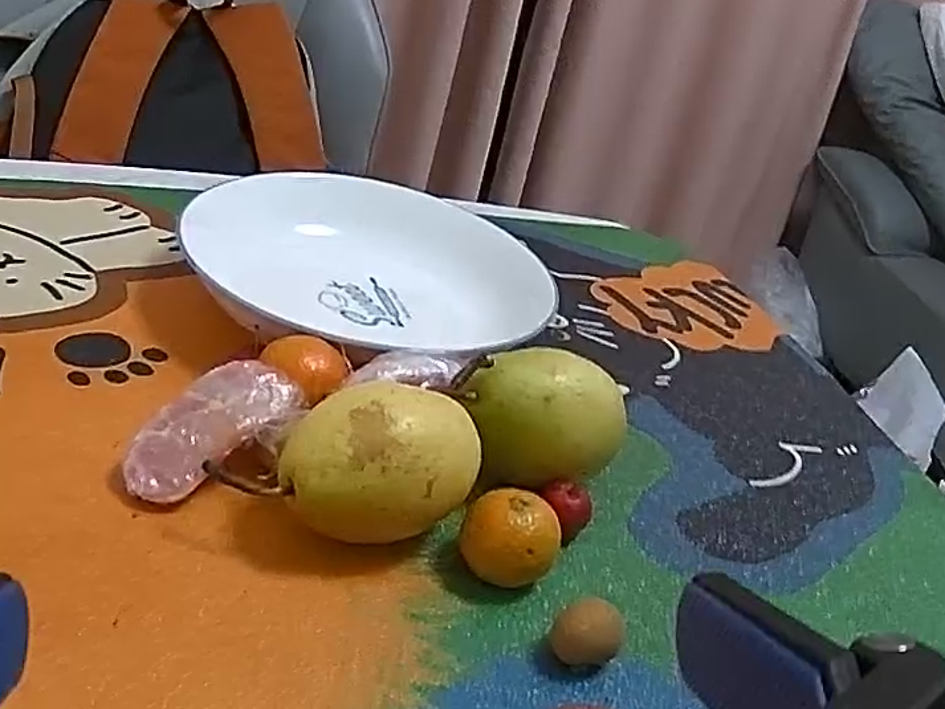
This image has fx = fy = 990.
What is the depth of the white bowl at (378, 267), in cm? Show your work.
Physical size ≈ 20.3 cm
Edges: (178, 238), (554, 291)
Size in pixels = √((554 - 178)² + (291 - 238)²) = 380 px
Distance from the camera = focal length × physical size / size in pixels = 990 × 20.3 / 380 = 52.9 cm
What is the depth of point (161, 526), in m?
0.368
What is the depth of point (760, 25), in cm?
188.5
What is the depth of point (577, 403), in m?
0.404
